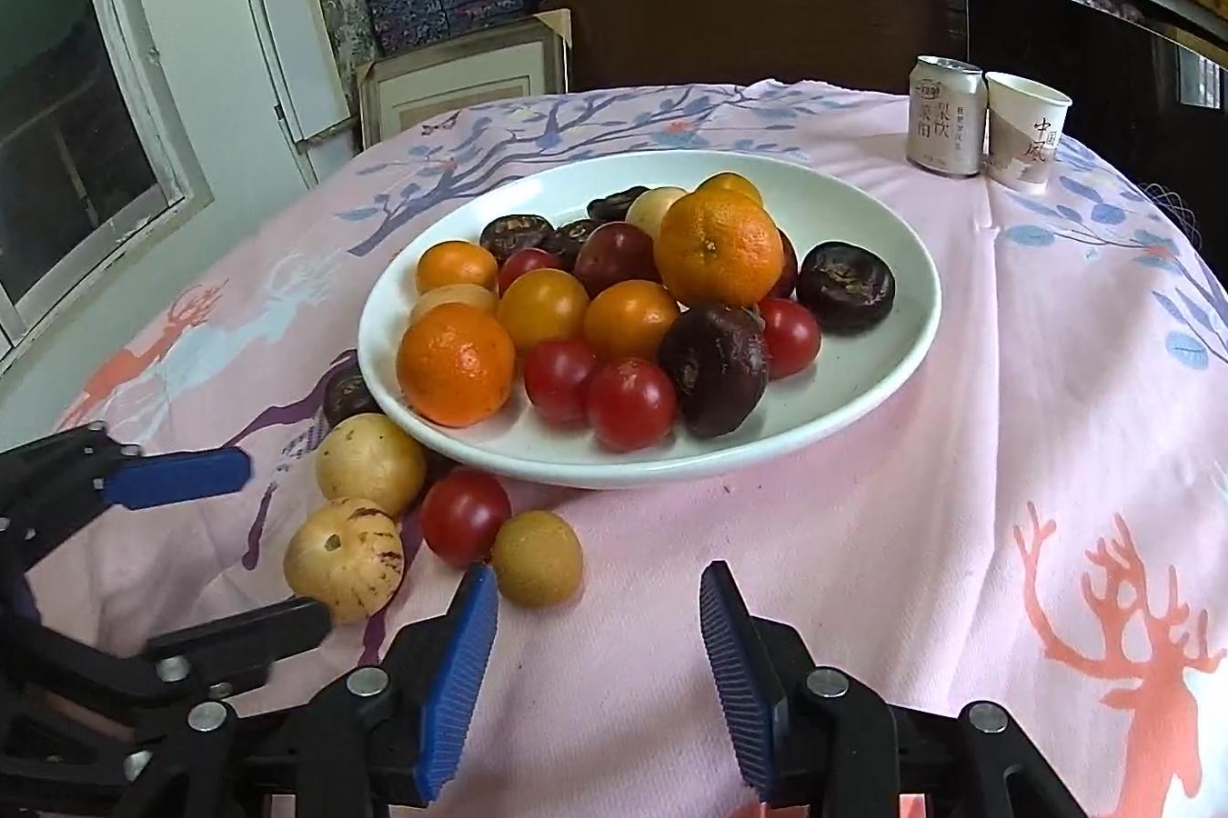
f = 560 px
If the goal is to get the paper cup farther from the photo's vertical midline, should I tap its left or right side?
Left
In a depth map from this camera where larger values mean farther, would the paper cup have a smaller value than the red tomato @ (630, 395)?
No
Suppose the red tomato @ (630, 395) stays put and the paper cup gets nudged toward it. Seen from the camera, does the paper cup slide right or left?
Left
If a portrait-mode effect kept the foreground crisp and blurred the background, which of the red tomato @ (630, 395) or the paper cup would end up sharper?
The red tomato
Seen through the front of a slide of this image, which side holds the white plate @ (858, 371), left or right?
Right
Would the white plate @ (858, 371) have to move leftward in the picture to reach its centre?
Yes
